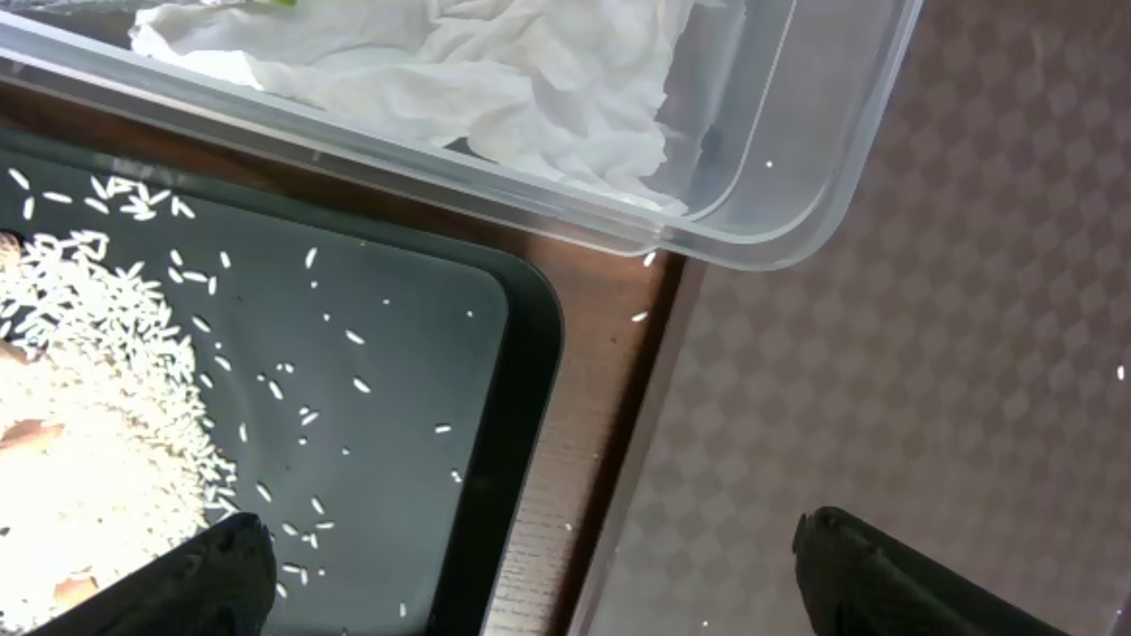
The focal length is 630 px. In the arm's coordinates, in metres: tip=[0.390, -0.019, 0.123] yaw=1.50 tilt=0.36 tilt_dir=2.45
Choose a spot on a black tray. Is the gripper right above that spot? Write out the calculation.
Black tray: pixel (451, 308)
Where the gripper would land: (448, 358)
Error right in the image ≈ 0.002 m
Error up in the image ≈ 0.018 m
Image right, in the arm's axes = (cos(yaw), sin(yaw)) = (cos(1.50), sin(1.50)) = (0.071, 0.997)
Image up, in the arm's axes = (-sin(yaw), cos(yaw)) = (-0.997, 0.071)
Move = error right × image right + error up × image up = 0.002 × (0.071, 0.997) + 0.018 × (-0.997, 0.071) = (-0.018, 0.003) m
New position = tip + move = (0.390, -0.019) + (-0.018, 0.003) = (0.372, -0.016) m
Distance to move = √((-0.018)² + 0.003²) = 0.018 m
Lined up (within 0.02 m)? 0.018 < 0.02, so yes
